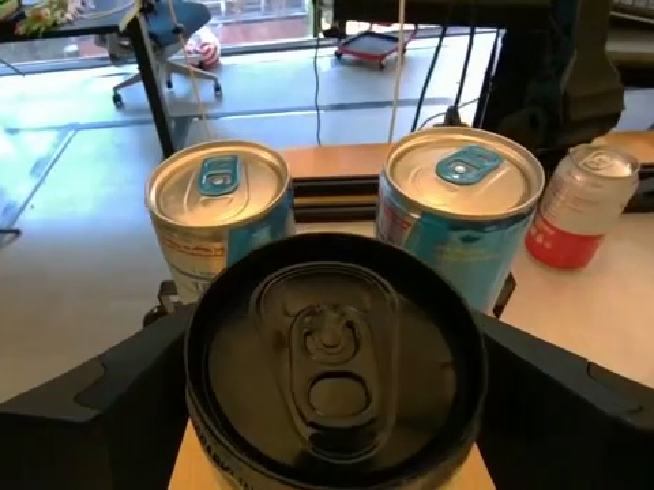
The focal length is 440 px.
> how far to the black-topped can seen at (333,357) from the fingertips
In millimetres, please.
29
